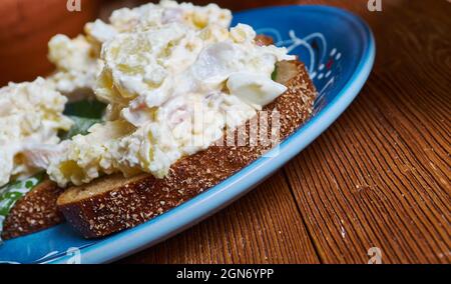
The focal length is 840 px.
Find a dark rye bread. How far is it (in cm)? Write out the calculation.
Position in the image: (183, 175)
Edge pixels: (75, 229), (316, 93)
Size in pixels = √((316 − 75)² + (229 − 93)²) = 277 px
True size ≈ 10.5 cm
Distance = focal length × true size ÷ size in pixels = 840 × 10.5 ÷ 277 = 31.8 cm
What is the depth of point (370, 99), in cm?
36.7
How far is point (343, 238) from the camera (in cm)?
28.7
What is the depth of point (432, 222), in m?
0.283
